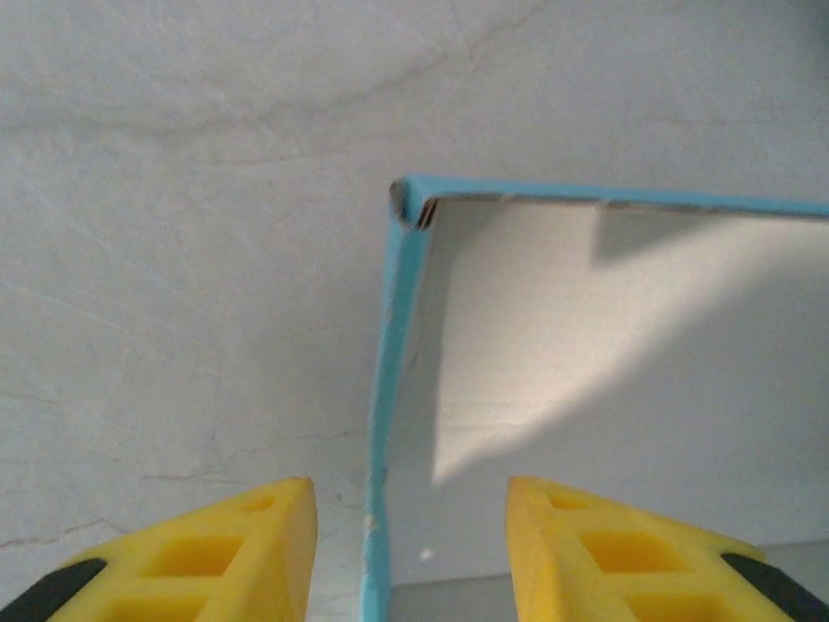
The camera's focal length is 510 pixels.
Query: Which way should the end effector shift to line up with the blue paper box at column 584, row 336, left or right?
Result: right
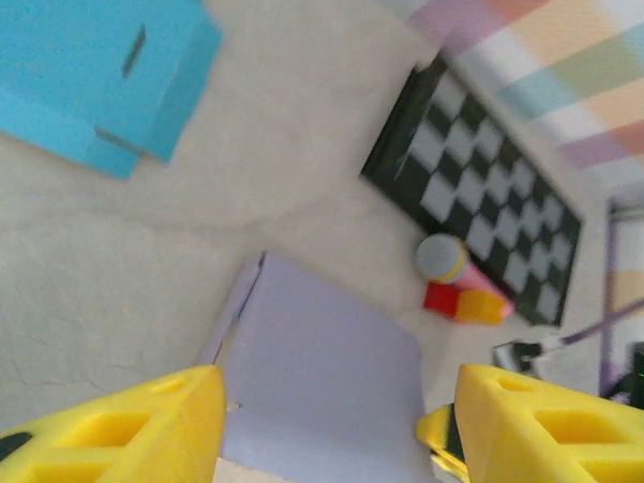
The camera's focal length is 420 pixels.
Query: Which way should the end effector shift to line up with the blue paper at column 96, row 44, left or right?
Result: left
